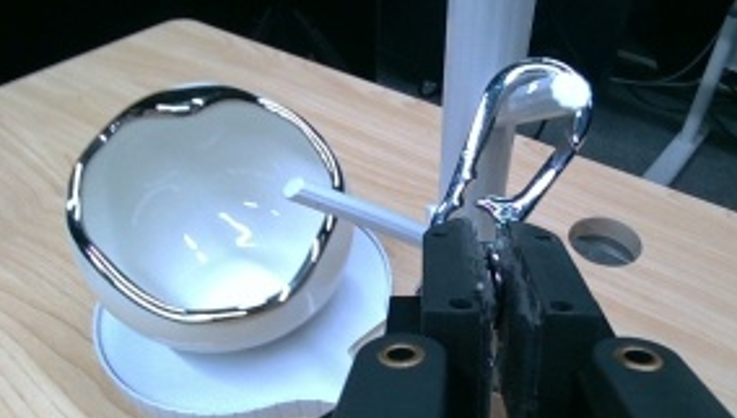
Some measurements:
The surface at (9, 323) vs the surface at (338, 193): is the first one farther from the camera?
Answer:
yep
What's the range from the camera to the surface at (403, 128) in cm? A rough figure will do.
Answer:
about 49 cm
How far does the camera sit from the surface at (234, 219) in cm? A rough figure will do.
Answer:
about 34 cm
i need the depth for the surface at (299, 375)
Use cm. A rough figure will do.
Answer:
about 29 cm
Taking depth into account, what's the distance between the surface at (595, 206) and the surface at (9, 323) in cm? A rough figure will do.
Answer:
about 38 cm
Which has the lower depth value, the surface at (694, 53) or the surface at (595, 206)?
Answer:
the surface at (595, 206)
